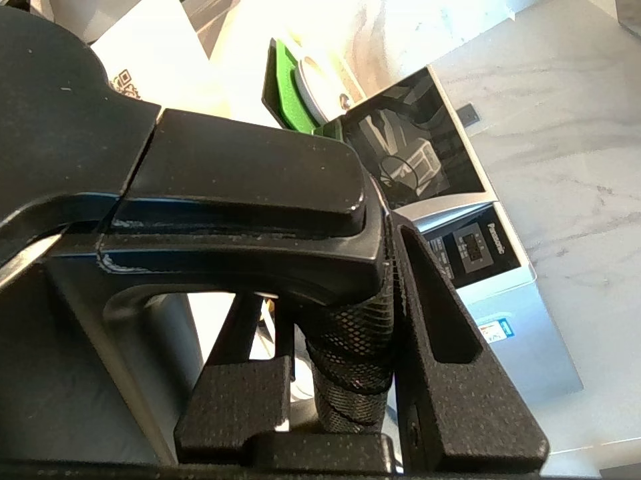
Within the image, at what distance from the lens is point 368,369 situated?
0.098 meters

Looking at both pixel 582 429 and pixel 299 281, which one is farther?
pixel 582 429

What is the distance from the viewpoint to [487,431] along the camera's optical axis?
0.066 m

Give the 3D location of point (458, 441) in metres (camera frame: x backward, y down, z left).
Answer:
(-0.065, 0.030, -0.021)

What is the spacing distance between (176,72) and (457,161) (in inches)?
15.47

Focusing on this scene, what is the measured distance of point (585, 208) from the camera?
872 mm

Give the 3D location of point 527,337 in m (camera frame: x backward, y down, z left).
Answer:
(-0.535, 0.121, -0.255)

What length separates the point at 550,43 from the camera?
45.25 inches

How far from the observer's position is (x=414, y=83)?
0.752 metres

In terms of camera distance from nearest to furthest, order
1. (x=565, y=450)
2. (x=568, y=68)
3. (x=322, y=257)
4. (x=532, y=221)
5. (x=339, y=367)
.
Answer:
(x=322, y=257)
(x=339, y=367)
(x=565, y=450)
(x=532, y=221)
(x=568, y=68)

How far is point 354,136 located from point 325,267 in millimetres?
731

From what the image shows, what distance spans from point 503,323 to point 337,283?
49.1cm

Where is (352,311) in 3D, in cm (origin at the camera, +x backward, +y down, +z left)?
(-8.6, 1.4, -0.6)

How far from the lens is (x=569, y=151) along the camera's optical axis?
0.968 metres

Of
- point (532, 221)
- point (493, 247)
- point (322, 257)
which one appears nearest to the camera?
point (322, 257)

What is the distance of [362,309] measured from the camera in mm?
86

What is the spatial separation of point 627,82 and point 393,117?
0.634 m

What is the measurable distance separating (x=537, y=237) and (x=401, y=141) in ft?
1.350

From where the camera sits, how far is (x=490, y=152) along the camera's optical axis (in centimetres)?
109.4

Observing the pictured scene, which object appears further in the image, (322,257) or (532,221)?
(532,221)

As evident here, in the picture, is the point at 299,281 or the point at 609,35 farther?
the point at 609,35

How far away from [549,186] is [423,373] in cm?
100.1

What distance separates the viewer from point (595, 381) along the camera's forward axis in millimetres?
694
